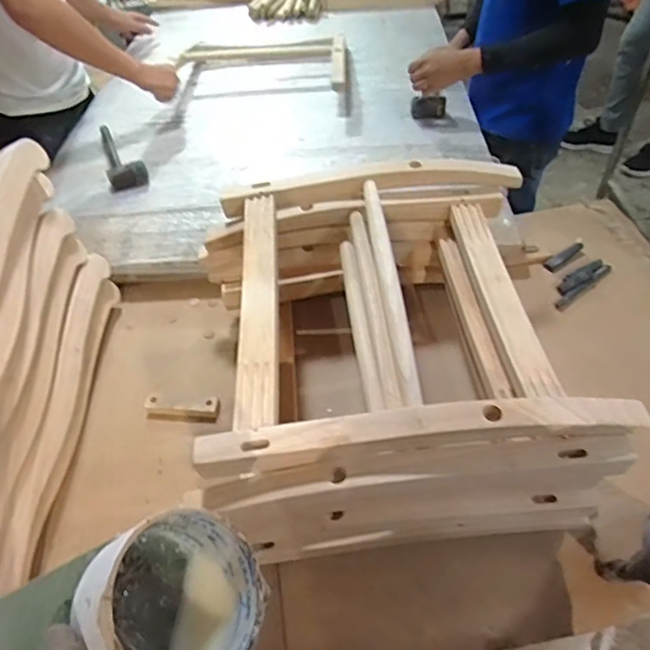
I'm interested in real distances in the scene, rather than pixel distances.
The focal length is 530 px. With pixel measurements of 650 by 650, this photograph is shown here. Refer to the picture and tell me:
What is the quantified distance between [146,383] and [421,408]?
20.29 inches

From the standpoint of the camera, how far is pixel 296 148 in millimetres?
1234

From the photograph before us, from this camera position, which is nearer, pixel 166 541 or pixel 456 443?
pixel 166 541

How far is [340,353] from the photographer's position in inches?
35.09

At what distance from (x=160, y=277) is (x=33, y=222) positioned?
10.59 inches

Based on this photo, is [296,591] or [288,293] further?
[288,293]

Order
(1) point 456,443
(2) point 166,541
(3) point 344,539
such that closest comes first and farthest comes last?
1. (2) point 166,541
2. (1) point 456,443
3. (3) point 344,539

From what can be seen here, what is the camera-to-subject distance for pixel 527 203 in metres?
1.636

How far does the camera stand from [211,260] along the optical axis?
846mm

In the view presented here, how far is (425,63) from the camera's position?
46.56 inches

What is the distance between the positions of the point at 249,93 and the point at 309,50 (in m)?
0.212

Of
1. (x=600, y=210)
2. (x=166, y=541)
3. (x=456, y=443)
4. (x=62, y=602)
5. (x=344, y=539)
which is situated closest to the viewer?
(x=62, y=602)

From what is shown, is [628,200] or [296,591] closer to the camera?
[296,591]

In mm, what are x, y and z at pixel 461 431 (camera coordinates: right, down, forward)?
(131, 103, 507)

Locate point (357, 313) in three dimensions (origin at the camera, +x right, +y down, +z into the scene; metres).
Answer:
(0.044, -0.015, 0.709)

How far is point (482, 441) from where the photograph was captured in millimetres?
514

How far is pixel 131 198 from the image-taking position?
112.9 centimetres

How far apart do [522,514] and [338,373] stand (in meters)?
0.362

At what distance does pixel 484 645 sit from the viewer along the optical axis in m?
0.606

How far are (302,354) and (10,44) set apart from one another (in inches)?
43.68

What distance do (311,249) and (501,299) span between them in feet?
1.032

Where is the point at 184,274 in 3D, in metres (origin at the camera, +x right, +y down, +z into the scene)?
(-0.274, -0.098, 1.026)

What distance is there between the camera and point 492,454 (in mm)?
519
